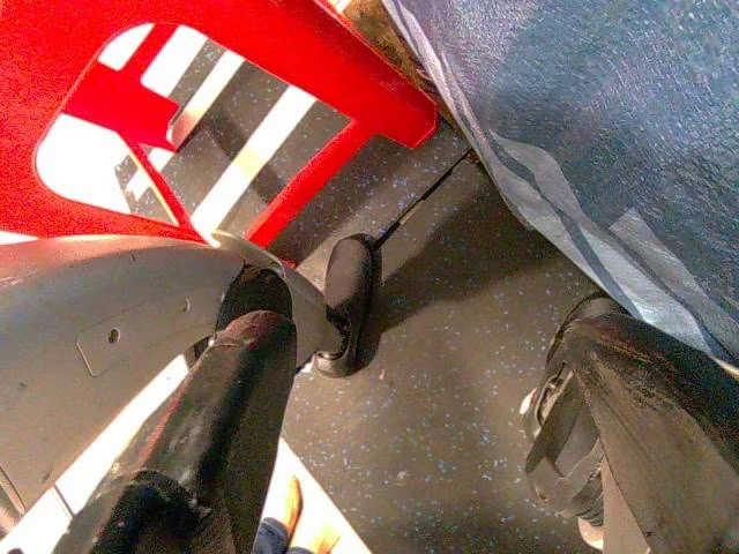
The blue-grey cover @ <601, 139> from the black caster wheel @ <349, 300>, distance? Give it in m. Close to 0.482 m.
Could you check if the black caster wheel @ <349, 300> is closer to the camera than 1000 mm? yes
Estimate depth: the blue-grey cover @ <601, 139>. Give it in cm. Maybe 18.3 cm.
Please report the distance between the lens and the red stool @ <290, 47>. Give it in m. Close to 0.378 m.
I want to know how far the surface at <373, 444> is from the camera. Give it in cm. Maybe 68.4 cm.
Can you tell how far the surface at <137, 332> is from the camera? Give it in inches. Somewhere near 8.7 in.
